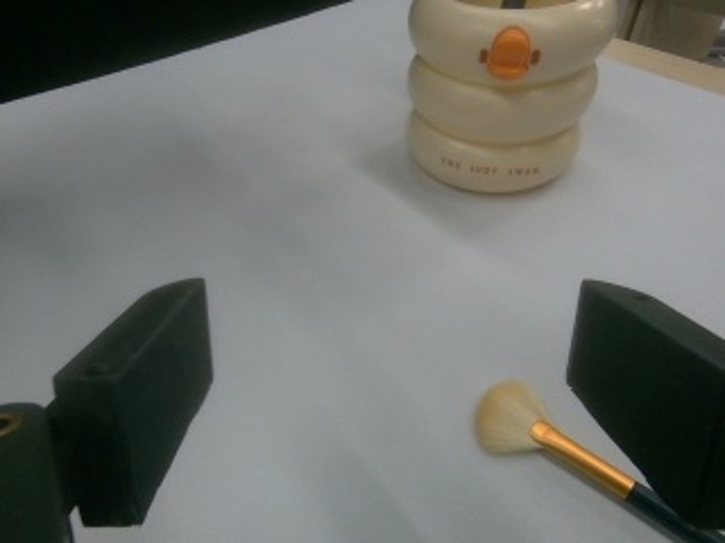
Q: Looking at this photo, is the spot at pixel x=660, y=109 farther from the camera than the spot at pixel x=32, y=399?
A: yes
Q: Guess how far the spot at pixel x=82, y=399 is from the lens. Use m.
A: 0.062 m
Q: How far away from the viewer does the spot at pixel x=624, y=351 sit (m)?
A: 0.089 m
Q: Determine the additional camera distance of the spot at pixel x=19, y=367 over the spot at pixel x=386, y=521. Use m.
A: 0.048 m
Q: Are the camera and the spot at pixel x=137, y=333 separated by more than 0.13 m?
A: no
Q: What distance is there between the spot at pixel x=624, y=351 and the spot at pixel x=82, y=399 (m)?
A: 0.087 m
